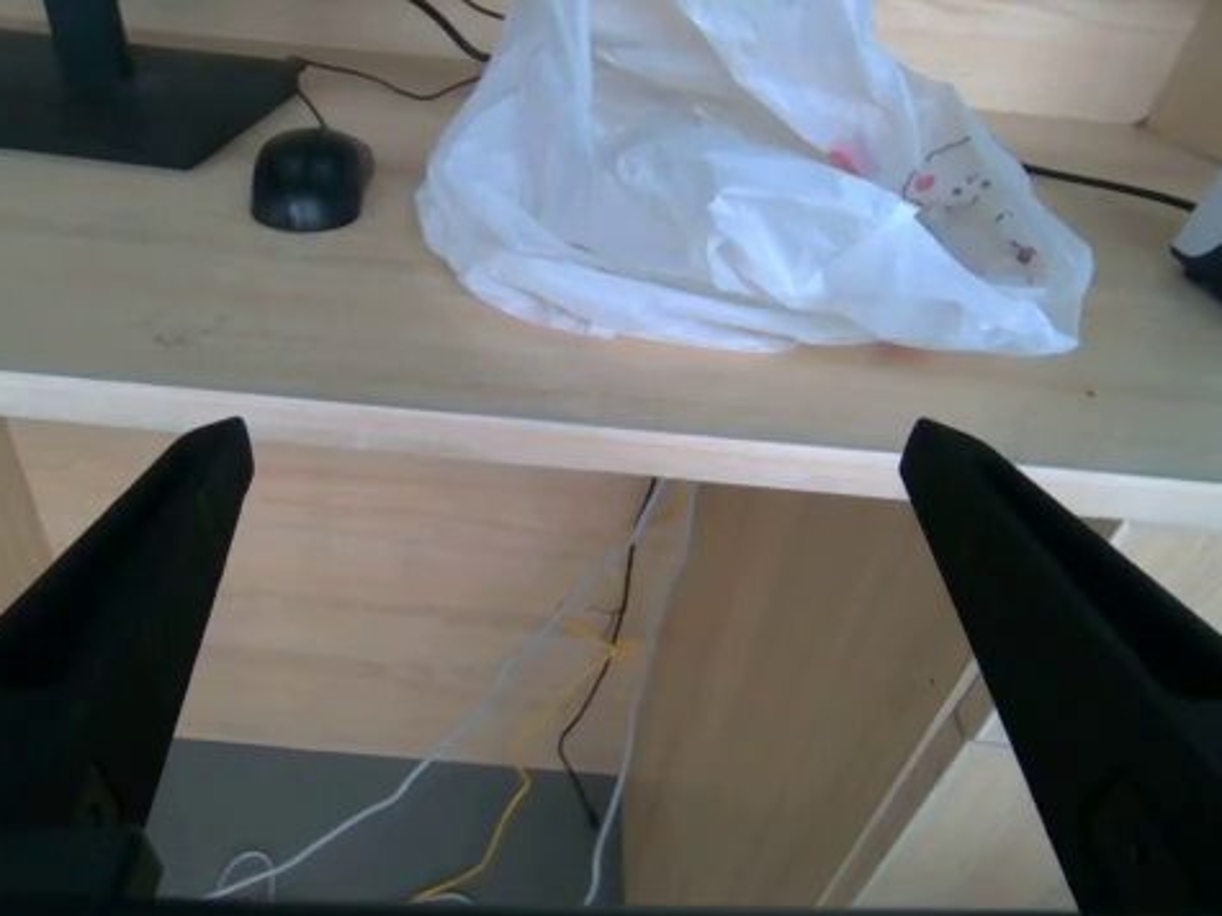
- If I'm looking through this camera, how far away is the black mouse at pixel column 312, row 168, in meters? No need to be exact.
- 0.37 meters.
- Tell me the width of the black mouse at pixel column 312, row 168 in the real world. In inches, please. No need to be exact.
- 2 inches.
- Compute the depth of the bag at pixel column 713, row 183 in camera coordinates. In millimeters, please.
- 243 millimeters.
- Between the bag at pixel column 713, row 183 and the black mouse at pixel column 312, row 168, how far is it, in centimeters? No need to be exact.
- 20 centimeters.
